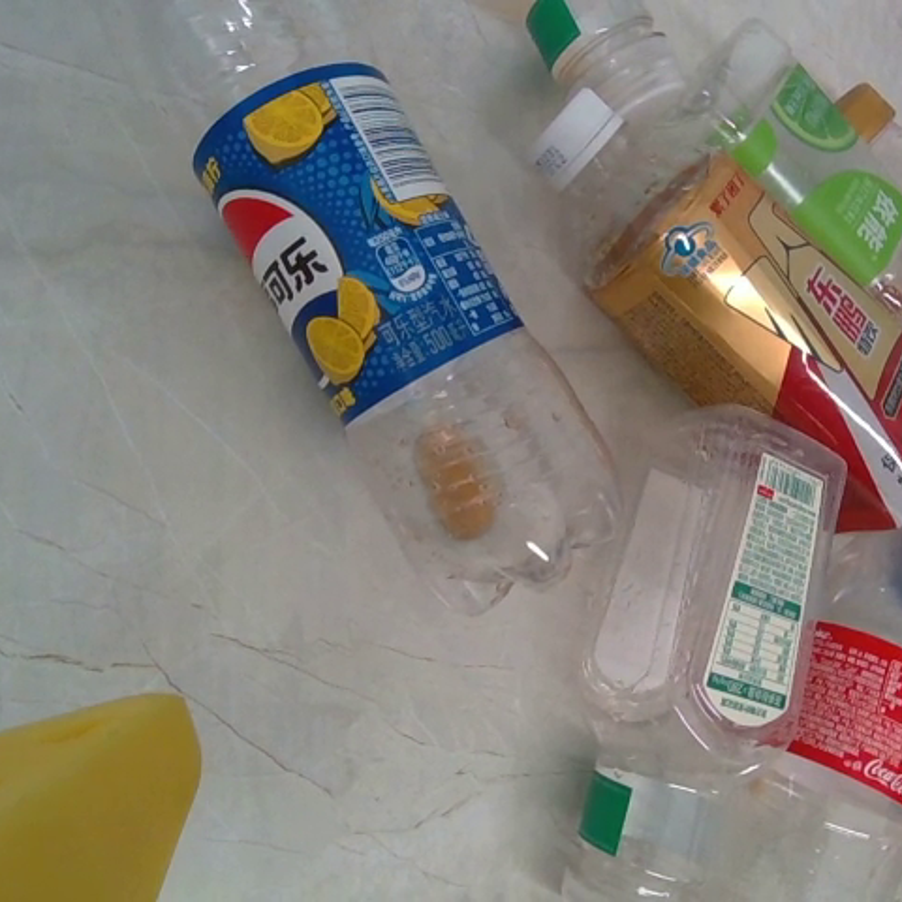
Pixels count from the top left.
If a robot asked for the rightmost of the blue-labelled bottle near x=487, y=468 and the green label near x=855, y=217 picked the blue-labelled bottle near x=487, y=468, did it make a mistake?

yes

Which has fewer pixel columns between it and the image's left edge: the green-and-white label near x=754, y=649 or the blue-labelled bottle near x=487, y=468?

the blue-labelled bottle

